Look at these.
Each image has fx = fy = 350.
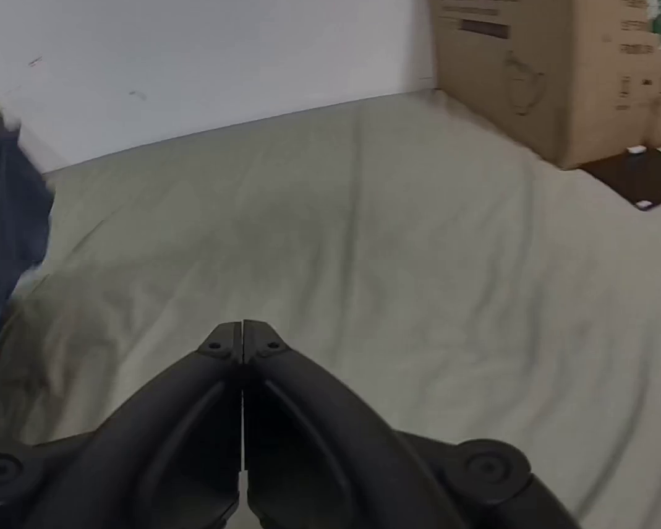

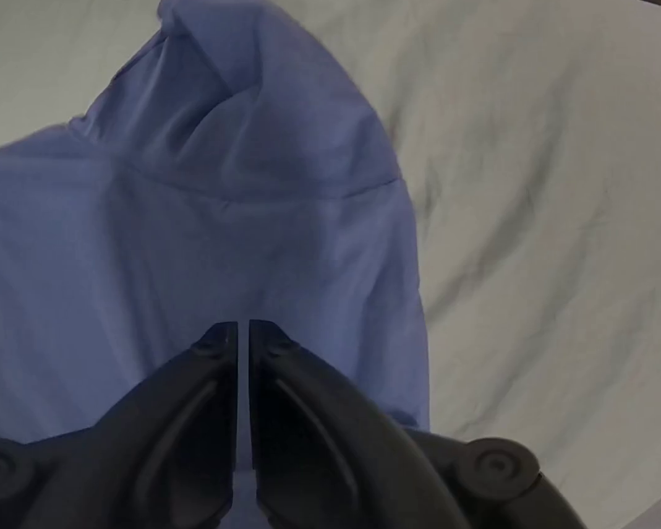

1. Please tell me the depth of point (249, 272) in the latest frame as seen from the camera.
roughly 17.8cm
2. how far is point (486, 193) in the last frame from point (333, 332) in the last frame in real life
roughly 10.7cm
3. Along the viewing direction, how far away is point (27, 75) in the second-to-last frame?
roughly 71.0cm
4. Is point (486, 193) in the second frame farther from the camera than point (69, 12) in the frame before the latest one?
no
